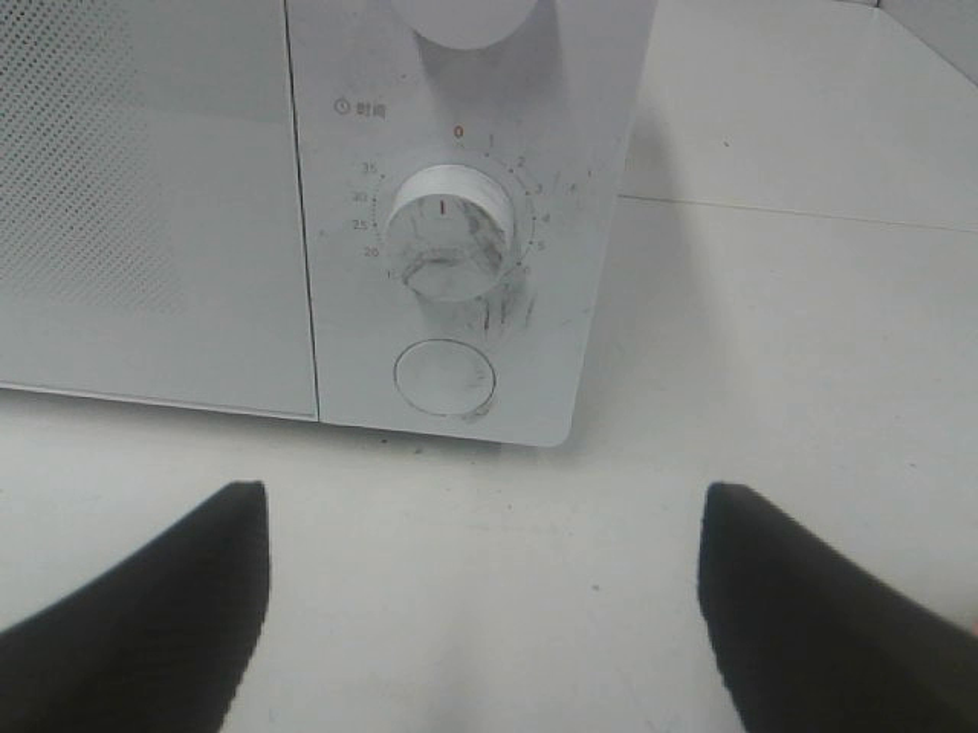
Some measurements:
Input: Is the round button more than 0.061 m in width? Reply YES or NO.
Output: NO
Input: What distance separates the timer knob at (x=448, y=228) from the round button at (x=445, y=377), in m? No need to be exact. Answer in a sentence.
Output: The real-world distance between the timer knob and the round button is approximately 0.07 m.
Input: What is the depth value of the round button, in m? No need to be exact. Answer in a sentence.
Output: The round button appears at a camera distance of 0.27 m.
